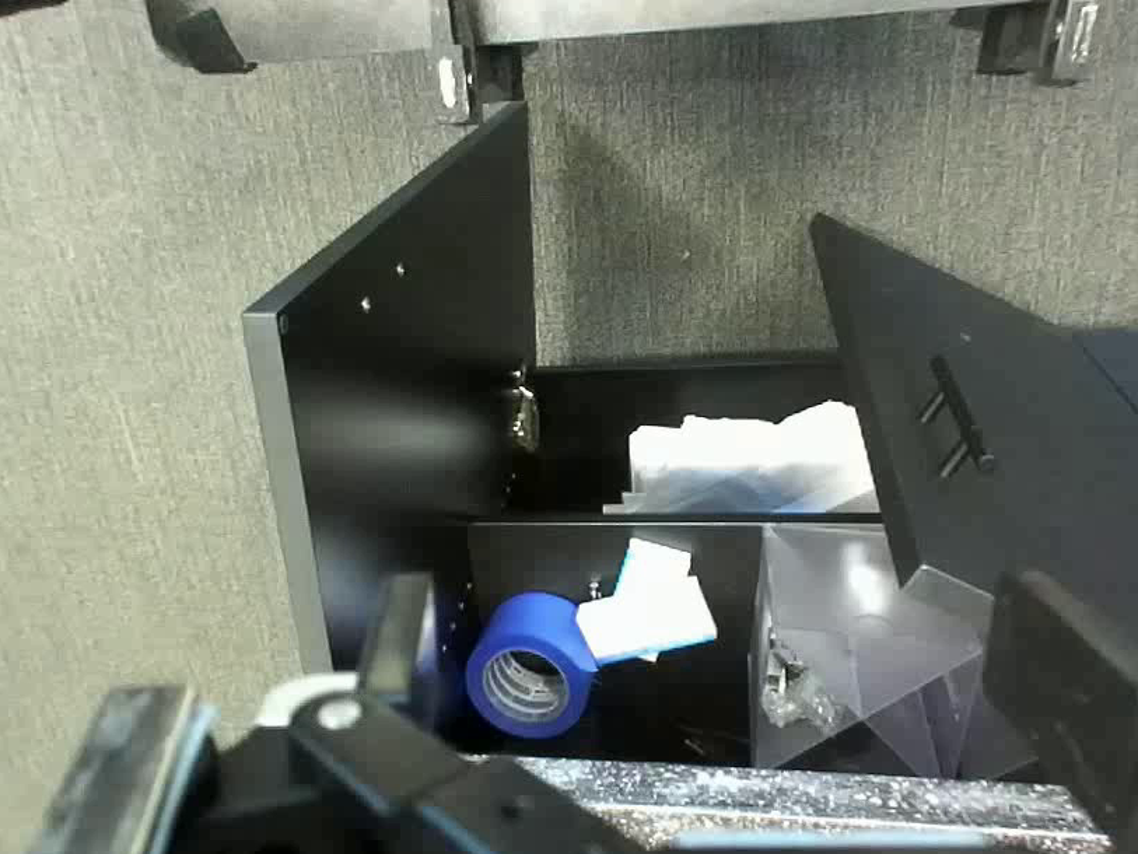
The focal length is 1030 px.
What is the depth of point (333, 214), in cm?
134.2
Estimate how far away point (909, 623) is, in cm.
80.6
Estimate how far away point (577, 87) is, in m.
1.230
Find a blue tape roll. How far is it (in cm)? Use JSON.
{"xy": [531, 667], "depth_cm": 97.4}
